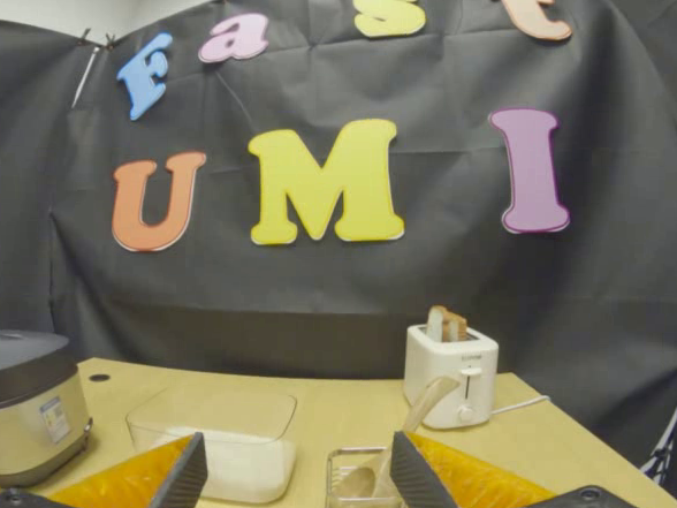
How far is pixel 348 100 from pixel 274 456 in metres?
0.84

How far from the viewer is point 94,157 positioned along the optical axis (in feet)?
3.36

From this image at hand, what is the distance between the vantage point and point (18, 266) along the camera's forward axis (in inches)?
33.35

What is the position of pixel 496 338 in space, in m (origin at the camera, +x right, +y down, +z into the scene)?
(0.350, 0.193, 0.760)

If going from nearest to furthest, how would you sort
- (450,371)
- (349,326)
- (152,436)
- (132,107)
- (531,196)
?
(152,436), (450,371), (531,196), (349,326), (132,107)

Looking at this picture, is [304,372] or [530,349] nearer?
[530,349]

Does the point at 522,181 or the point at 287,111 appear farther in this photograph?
the point at 287,111

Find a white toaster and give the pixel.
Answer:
[453,371]

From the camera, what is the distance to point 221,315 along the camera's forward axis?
89.2 centimetres

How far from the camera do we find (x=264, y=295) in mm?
869

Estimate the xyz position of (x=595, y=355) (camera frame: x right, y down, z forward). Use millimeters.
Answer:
(584, 224, 675)

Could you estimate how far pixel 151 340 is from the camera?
3.110 ft

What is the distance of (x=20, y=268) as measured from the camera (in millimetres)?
853

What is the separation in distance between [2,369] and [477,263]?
818mm

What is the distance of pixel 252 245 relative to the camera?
2.918 ft

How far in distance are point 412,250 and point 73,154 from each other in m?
1.12

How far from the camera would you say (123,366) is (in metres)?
0.89

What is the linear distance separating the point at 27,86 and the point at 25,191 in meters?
0.44
